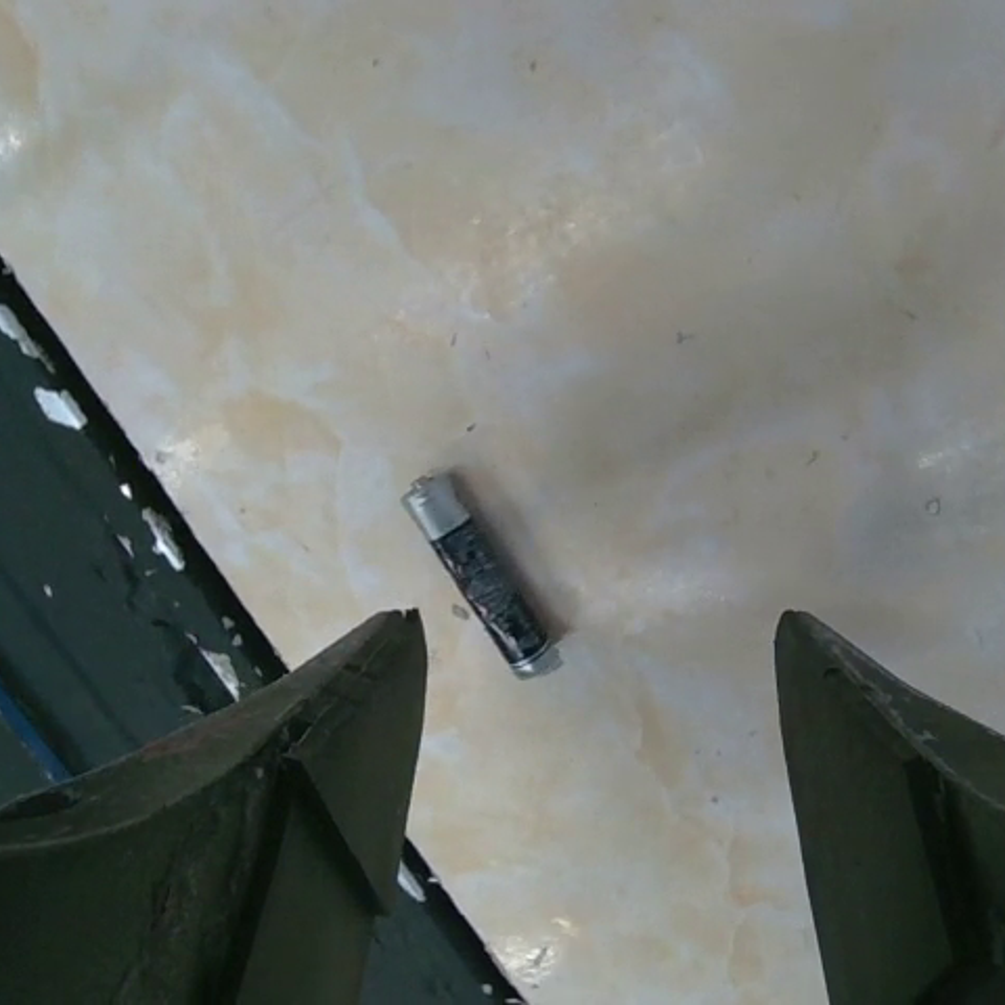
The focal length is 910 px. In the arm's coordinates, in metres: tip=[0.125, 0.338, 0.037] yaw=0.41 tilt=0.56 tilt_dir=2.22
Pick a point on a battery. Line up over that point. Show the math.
Battery: pixel (484, 581)
Where the gripper would land: (616, 574)
Error right in the image ≈ -0.025 m
Error up in the image ≈ -0.002 m
Image right, in the arm's axes = (cos(yaw), sin(yaw)) = (cos(0.41), sin(0.41)) = (0.917, 0.399)
Image up, in the arm's axes = (-sin(yaw), cos(yaw)) = (-0.399, 0.917)
Move = error right × image right + error up × image up = -0.025 × (0.917, 0.399) + (-0.002) × (-0.399, 0.917) = (-0.022, -0.012) m
Goal = tip + move = (0.125, 0.338) + (-0.022, -0.012) = (0.103, 0.326) m
Distance to move = √((-0.022)² + (-0.012)²) = 0.025 m
Lined up to begin with (within 0.02 m)? 0.025 ≥ 0.02, so no
